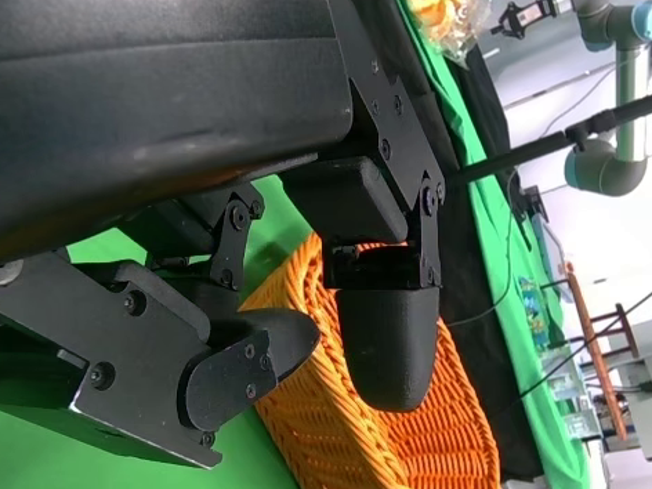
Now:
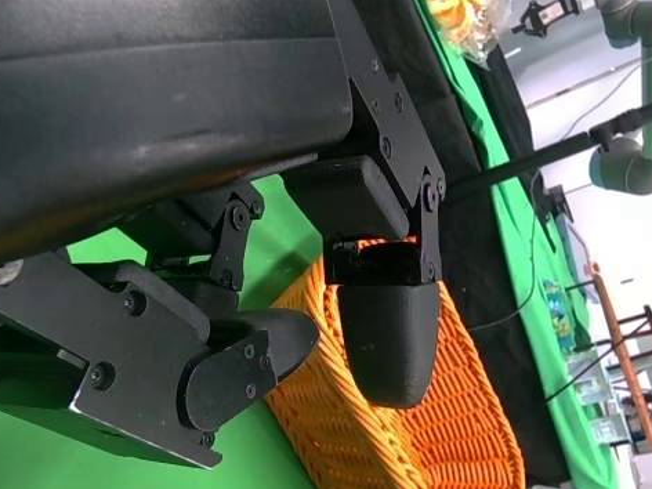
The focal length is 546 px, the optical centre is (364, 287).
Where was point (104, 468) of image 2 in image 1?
[81, 454]
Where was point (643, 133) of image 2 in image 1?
[616, 135]
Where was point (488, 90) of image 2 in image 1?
[466, 88]
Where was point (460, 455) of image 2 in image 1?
[436, 446]
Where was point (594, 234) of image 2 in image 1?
[568, 233]
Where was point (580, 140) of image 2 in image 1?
[556, 139]
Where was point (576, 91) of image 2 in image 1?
[552, 93]
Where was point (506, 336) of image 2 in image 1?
[482, 331]
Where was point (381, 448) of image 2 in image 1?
[360, 434]
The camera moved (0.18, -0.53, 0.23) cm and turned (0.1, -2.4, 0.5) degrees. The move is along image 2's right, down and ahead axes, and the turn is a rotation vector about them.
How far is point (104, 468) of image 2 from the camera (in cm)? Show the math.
In image 1: (81, 454)
Lens distortion: small
Corrected for the turn = (81, 454) rotated by (-0.1, 2.4, -0.5) degrees = (111, 454)
Shift in y = 454 − 468 = -14 px
Pixels from centre = 454 − 287 = 167 px
Depth = (focal length × move down − pixels from centre × move ahead) / shift = (546 × (-0.53) − 167 × 0.23) / (-14) = (-289.38 − 38.41) / (-14) = -327.79 / (-14) = 23.4 cm
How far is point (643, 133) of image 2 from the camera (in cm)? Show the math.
In image 1: (616, 135)
Lens distortion: small
Corrected for the turn = (616, 135) rotated by (-0.1, 2.4, -0.5) degrees = (643, 131)
Shift in y = 131 − 133 = -2 px, too small to triangulate
Estimated depth ≈ 129.6 cm
